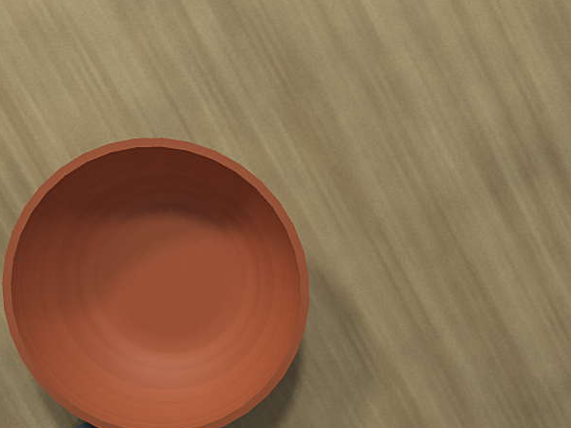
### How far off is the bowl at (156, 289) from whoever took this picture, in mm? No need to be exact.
215 mm

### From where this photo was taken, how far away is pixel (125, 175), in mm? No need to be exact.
199 mm

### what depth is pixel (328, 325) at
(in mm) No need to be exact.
221 mm

